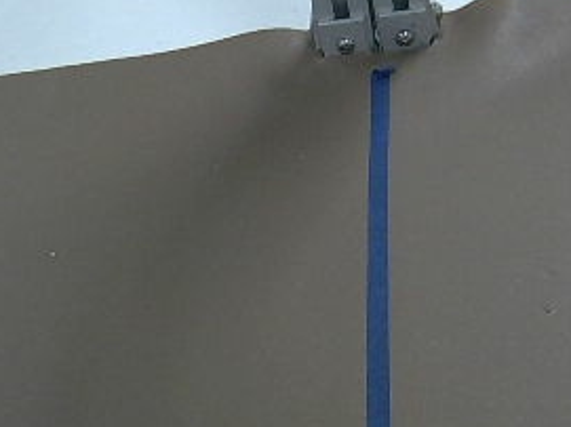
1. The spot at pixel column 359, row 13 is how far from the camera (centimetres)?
53.8 centimetres
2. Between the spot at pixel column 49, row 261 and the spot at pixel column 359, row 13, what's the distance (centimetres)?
21.2 centimetres
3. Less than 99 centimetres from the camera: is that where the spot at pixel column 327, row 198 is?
Yes
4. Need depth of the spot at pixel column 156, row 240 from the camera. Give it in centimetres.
49.8 centimetres
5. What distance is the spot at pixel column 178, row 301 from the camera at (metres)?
0.468 metres
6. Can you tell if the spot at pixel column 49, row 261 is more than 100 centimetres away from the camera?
No
